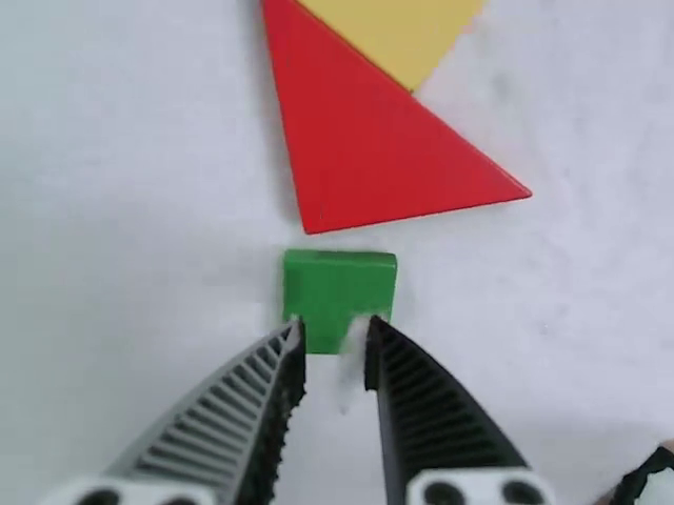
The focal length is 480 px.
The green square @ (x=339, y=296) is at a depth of 15.1 cm.
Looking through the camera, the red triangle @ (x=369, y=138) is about 12.6 cm away.
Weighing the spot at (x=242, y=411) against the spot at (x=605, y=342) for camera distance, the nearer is the spot at (x=242, y=411).
